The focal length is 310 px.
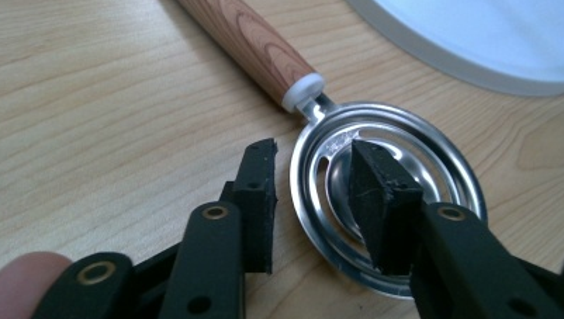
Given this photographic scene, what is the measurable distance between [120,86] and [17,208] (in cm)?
5.4

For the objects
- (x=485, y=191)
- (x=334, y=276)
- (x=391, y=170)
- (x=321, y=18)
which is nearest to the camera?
(x=391, y=170)

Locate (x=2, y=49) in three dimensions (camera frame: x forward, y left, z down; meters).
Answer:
(0.115, 0.106, -0.041)

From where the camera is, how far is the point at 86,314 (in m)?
0.046

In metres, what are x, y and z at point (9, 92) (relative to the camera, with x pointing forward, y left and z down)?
(0.108, 0.097, -0.024)

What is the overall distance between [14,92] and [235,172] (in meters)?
0.083

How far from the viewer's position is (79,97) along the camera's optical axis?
4.43 inches

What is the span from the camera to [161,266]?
67 mm

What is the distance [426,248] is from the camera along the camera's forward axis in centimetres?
6.6

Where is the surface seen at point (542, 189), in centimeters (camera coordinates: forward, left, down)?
(14.0, -12.1, 1.4)

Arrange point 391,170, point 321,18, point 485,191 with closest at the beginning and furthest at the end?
point 391,170 < point 485,191 < point 321,18

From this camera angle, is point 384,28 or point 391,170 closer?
point 391,170

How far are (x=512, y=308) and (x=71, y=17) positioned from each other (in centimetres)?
17.2

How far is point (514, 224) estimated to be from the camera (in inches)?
5.01

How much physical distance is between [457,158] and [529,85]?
97 mm

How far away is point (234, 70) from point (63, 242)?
89 mm

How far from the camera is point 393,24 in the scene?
0.532 feet

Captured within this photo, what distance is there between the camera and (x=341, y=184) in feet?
0.331

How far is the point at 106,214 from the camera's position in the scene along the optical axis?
0.096 meters

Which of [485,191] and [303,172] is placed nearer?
[303,172]

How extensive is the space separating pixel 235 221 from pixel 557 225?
14.7 centimetres

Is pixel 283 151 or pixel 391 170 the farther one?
pixel 283 151

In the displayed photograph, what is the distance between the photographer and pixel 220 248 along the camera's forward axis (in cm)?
5.9
